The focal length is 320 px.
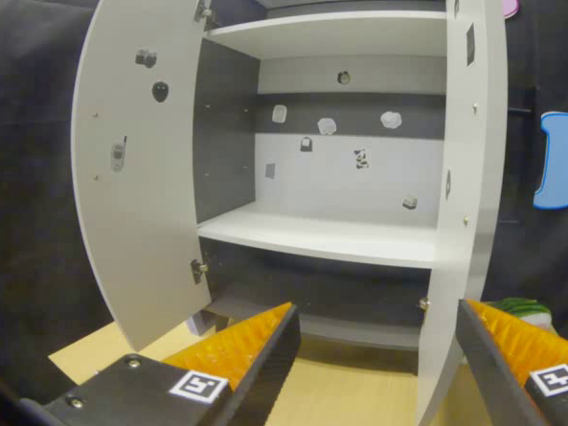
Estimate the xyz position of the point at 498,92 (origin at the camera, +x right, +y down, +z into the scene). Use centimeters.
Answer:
(13.6, -8.9, 14.9)

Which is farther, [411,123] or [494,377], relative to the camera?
[411,123]

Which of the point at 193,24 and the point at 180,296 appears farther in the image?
the point at 180,296

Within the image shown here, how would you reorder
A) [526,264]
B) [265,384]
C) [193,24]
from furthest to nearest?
[526,264], [193,24], [265,384]

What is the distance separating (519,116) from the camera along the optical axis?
0.580 meters

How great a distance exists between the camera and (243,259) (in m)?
0.826

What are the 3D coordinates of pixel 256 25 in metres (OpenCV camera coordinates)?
(-0.078, -0.381, 0.469)

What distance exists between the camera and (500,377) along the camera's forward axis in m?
0.071

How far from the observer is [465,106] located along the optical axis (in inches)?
9.09

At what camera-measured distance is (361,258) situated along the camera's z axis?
0.539m

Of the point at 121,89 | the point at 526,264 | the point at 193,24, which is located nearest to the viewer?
the point at 121,89

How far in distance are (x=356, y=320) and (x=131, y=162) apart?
2.065 ft

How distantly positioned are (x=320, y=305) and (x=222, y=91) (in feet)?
2.084

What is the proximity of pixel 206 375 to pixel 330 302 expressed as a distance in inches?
29.15

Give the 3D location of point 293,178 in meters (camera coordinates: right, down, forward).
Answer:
(0.024, -0.103, 0.816)

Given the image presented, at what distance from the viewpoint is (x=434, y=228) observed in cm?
65.4

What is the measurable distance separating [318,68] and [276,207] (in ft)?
1.438

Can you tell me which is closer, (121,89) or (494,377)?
(494,377)

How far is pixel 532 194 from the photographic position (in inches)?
25.11

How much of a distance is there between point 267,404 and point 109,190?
16.08 inches

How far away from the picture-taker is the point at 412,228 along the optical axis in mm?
661

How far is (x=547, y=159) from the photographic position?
1.914 feet

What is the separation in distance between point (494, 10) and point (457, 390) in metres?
0.792
